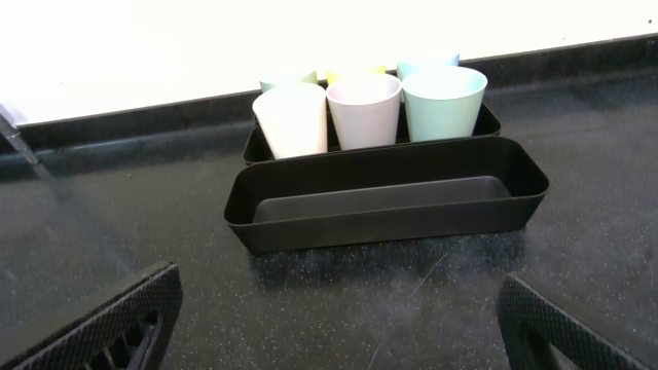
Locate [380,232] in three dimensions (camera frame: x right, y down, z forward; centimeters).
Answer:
(4.8, 3.9, 27.6)

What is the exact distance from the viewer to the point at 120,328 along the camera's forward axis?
0.243 ft

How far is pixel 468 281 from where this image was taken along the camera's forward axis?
0.817 ft

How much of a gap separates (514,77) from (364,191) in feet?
0.98

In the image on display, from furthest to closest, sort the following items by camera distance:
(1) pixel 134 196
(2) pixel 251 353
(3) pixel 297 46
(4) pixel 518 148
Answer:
(3) pixel 297 46 → (1) pixel 134 196 → (4) pixel 518 148 → (2) pixel 251 353

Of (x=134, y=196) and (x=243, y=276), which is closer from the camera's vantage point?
(x=243, y=276)

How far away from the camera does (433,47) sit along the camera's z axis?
443 millimetres

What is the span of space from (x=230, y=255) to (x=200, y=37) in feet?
1.11

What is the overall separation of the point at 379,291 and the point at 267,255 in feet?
0.34

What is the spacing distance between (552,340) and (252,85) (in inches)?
20.00

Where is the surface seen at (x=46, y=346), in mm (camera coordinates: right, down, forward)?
(-50, 29, 60)

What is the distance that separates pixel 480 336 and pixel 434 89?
247 millimetres

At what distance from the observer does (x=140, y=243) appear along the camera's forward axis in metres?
0.33

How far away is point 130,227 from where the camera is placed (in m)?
0.35

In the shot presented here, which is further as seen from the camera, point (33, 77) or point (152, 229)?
point (33, 77)

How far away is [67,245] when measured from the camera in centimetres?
35.0

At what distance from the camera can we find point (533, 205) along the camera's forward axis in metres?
0.25

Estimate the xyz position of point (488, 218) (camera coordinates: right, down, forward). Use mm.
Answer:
(131, 26, 263)

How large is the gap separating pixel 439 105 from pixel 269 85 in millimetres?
203

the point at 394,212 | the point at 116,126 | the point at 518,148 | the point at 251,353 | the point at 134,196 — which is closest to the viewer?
the point at 251,353

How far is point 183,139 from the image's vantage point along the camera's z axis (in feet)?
1.63

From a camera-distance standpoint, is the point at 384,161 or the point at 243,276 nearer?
the point at 243,276

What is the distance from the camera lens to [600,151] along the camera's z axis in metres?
0.34
